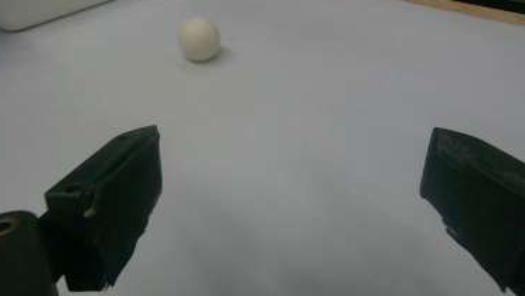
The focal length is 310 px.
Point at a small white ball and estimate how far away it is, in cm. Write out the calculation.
Position in the image: (198, 31)
Edges: (199, 17), (199, 60)
Size in the image = 60 - 17 = 43 px
True size ≈ 3.9 cm
Depth = focal length · true size / size in the image = 310 · 3.9 / 43 = 28.1 cm
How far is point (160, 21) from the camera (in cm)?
37.5
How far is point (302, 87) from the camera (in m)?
0.270
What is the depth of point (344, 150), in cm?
21.5
